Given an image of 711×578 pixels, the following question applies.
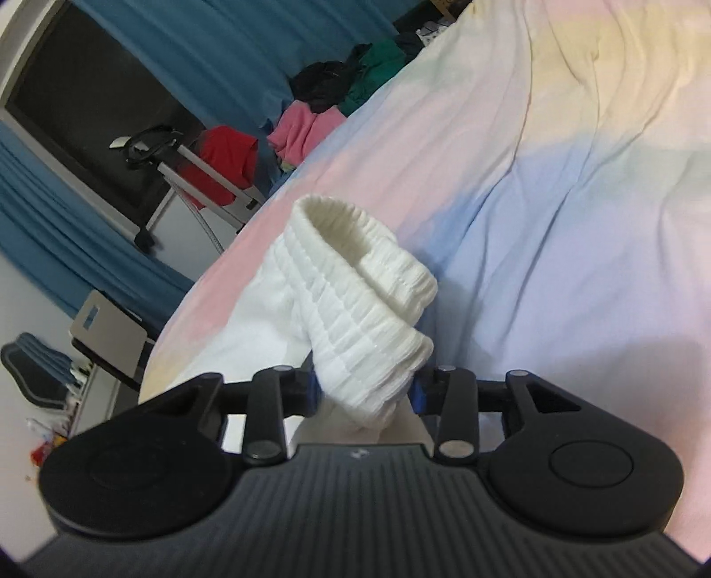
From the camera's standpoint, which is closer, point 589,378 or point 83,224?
point 589,378

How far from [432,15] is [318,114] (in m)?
0.894

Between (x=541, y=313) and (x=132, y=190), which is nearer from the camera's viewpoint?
(x=541, y=313)

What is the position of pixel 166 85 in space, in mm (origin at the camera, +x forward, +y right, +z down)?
(1185, -961, -988)

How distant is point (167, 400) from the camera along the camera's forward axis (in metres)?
0.069

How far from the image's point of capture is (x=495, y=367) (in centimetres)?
15.3

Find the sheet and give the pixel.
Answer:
[555, 200]

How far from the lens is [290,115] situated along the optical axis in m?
1.313

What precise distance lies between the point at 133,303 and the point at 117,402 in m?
0.688

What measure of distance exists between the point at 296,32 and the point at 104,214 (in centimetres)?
149.7

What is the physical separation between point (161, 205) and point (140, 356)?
33.15 inches

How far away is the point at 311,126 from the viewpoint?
1.282 metres

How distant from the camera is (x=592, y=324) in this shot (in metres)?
0.129

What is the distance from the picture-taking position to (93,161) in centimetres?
137.5

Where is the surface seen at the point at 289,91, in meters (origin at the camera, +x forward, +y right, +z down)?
(1.382, -0.355, -0.950)

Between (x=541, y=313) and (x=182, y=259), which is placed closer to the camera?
(x=541, y=313)

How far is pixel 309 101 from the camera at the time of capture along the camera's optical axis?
1.317 m

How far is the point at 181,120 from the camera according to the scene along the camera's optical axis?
1411 millimetres
